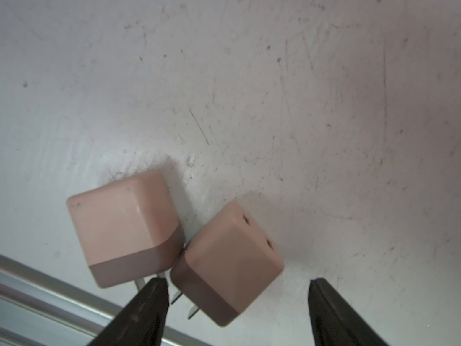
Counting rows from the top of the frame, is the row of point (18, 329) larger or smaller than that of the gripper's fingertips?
The row number is larger for point (18, 329).
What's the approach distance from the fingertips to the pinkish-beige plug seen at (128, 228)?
Roughly 11mm ahead of the tips.
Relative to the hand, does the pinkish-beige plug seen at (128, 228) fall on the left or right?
For the pinkish-beige plug seen at (128, 228), it's left.
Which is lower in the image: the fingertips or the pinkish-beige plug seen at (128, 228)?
The fingertips are lower in the image.
